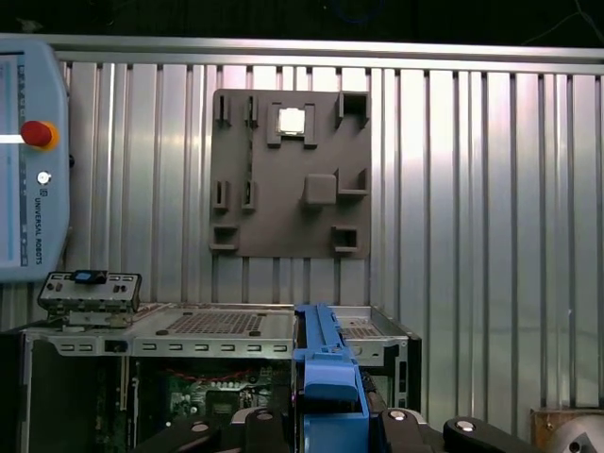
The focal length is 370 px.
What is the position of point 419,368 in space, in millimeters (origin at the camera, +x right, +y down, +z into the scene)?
(101, 119, 321)

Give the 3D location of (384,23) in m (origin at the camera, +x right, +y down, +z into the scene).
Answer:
(0.302, -0.761, 1.357)

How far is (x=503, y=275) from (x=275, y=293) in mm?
305

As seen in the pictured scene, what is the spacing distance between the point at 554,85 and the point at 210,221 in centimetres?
50.2

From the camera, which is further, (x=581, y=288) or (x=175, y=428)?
(x=581, y=288)

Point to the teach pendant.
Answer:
(33,94)

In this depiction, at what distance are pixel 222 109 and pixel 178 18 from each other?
1118 millimetres

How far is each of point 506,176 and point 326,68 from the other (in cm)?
28.4

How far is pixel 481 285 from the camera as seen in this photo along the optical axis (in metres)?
0.495

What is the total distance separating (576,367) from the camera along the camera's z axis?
495 mm

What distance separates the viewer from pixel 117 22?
4.357ft

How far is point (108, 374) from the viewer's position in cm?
45.6

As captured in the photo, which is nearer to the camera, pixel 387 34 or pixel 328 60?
pixel 328 60

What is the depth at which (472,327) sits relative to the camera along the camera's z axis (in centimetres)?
49.2

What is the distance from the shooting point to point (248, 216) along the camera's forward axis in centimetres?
47.9

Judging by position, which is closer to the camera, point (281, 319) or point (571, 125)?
point (281, 319)

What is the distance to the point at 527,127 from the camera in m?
0.505

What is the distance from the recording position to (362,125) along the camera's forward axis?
48.6cm
